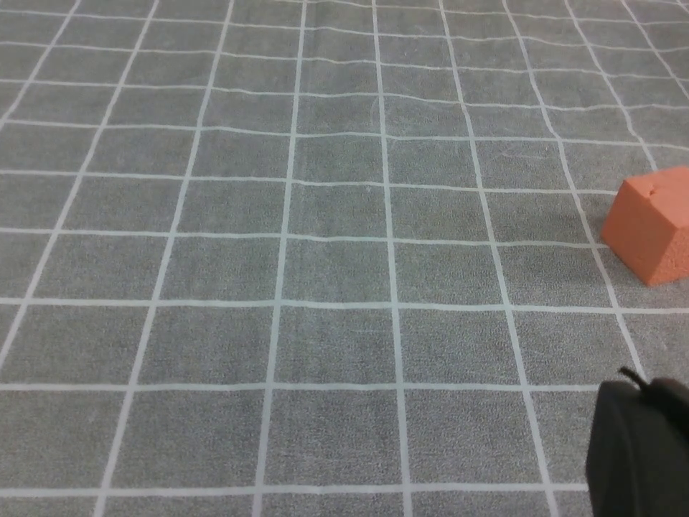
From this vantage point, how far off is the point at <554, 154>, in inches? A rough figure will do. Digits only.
14
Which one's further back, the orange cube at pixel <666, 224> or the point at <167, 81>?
point at <167, 81>
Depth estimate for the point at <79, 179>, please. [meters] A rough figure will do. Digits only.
0.32
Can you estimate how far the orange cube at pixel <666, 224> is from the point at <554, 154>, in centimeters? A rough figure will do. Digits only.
10
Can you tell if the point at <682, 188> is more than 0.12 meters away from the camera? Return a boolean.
True
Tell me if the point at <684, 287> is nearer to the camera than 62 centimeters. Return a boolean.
True
